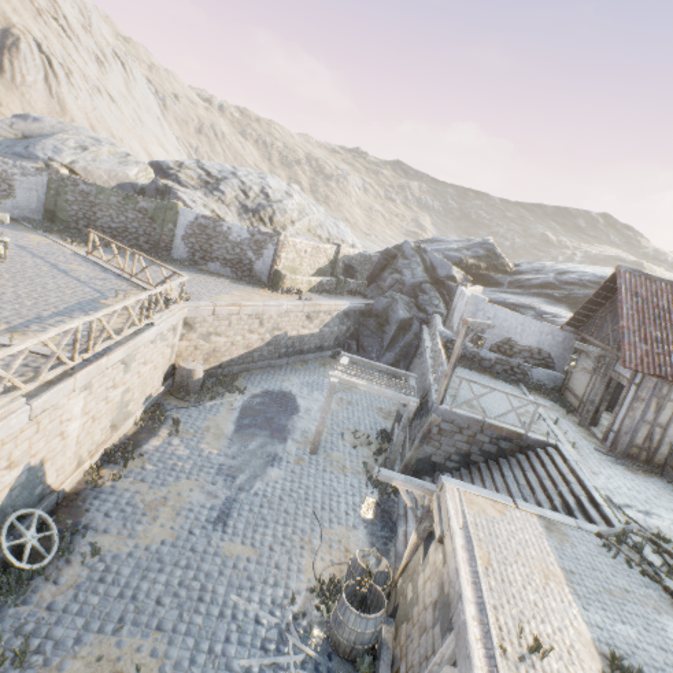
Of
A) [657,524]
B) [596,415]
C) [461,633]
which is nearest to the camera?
[461,633]

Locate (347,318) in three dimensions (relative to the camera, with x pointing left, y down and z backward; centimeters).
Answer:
(-73, -116, -2758)

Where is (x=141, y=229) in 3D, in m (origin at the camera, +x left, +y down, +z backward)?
(10.77, -5.98, -24.67)

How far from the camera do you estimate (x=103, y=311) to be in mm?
10810

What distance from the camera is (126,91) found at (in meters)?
76.2

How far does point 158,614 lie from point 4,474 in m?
3.92

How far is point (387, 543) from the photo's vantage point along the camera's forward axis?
12.4 m

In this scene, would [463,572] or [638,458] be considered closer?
[463,572]

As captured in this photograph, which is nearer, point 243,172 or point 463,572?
point 463,572

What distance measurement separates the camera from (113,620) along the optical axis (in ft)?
27.7

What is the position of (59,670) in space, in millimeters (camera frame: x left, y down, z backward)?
(4486, 5424, -7458)

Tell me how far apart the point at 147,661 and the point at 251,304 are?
1409 cm

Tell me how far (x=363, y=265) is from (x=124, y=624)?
2789 centimetres

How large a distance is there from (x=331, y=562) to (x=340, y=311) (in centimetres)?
1703

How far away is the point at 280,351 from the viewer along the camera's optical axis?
23.2 meters

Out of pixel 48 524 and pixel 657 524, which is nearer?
pixel 48 524

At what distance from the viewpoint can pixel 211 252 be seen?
2501 cm

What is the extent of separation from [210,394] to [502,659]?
1405 centimetres

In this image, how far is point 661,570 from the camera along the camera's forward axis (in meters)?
8.43

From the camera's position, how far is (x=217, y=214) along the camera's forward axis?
2805cm

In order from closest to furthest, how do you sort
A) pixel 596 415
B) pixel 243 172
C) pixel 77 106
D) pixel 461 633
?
pixel 461 633, pixel 596 415, pixel 243 172, pixel 77 106

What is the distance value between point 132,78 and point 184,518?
3618 inches

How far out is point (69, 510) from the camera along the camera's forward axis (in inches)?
419
